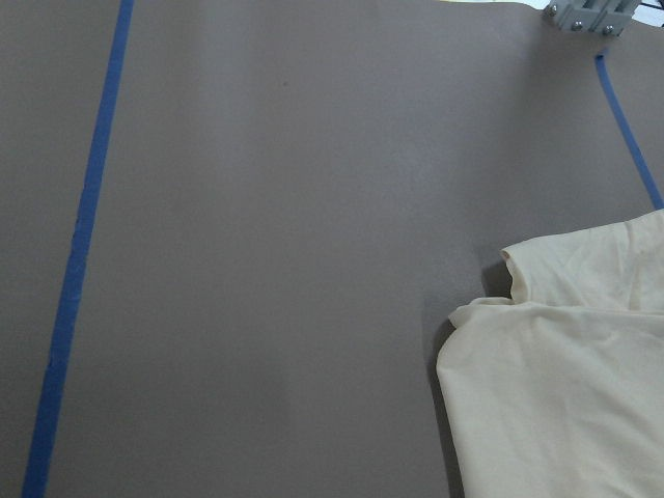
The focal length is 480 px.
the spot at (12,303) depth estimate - 25.1 cm
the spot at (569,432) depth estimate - 25.5 cm
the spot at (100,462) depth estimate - 22.4 cm
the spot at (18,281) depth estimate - 25.6 cm
